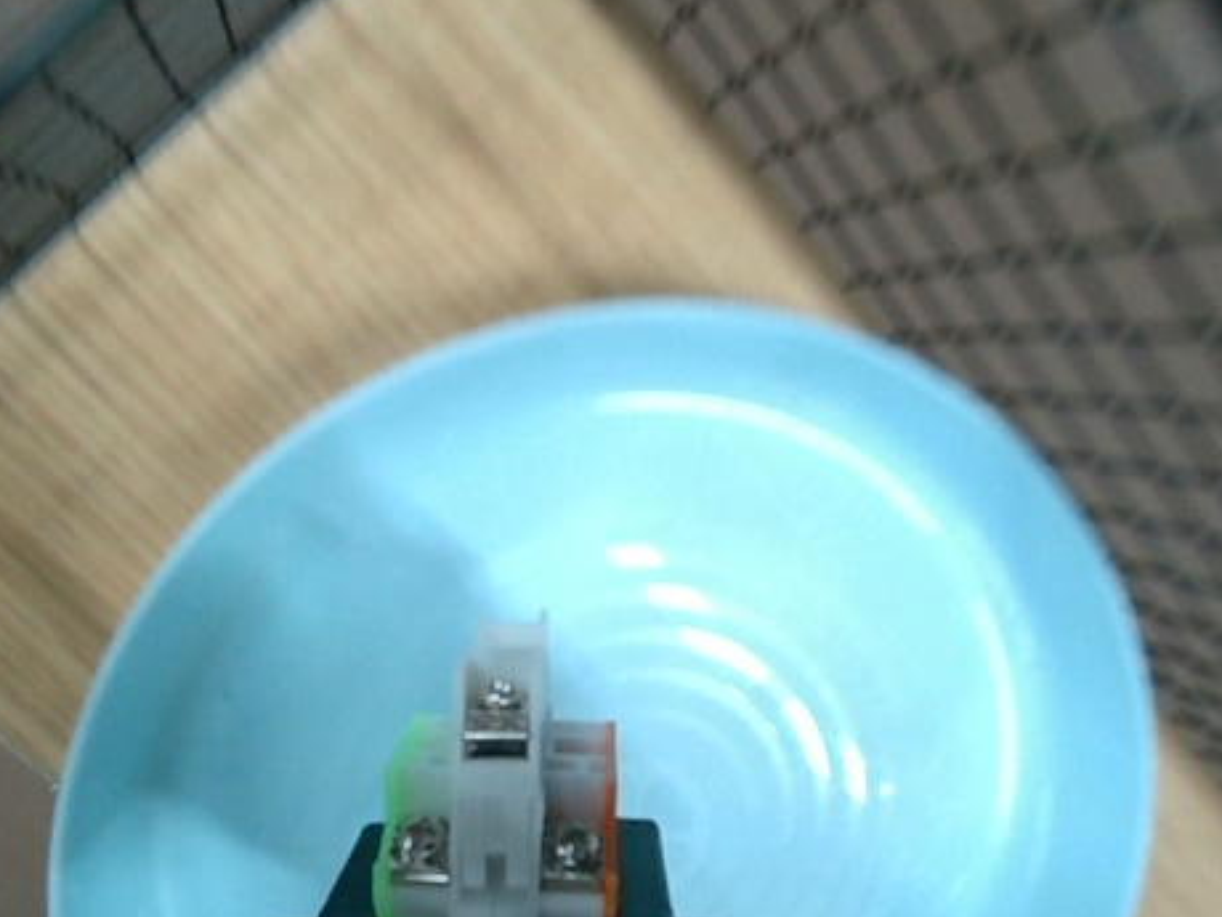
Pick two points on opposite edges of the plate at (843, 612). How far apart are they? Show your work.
Actual size: about 17.3 cm
Edges: (127, 621), (1151, 707)
Size in the image = sqrt((1151 - 127)^2 + (707 - 621)^2) = 1028 px
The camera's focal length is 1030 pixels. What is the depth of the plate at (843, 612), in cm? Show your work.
Depth = focal length * actual size / size in the image = 1030 * 17.3 / 1028 = 17.3 cm
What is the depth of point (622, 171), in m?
0.17
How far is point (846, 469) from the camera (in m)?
0.17
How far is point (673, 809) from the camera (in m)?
0.18
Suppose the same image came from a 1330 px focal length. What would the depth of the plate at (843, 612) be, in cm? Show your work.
Depth = focal length * actual size / size in the image = 1330 * 17.3 / 1028 = 22.4 cm
